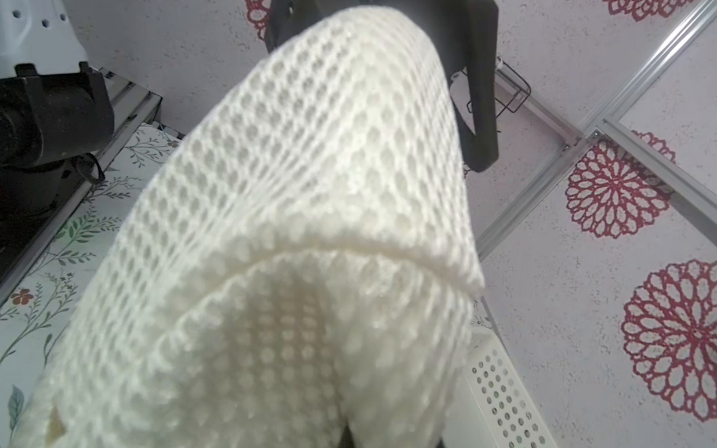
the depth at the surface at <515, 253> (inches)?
Roughly 34.2 inches
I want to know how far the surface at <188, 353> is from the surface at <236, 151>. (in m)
Roughly 0.035 meters
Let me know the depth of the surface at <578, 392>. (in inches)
Roughly 26.0 inches
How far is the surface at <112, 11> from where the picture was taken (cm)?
Roughly 59.7 centimeters
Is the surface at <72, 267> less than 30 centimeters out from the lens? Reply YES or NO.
NO
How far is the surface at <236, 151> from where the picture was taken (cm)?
Roughly 7.8 centimeters
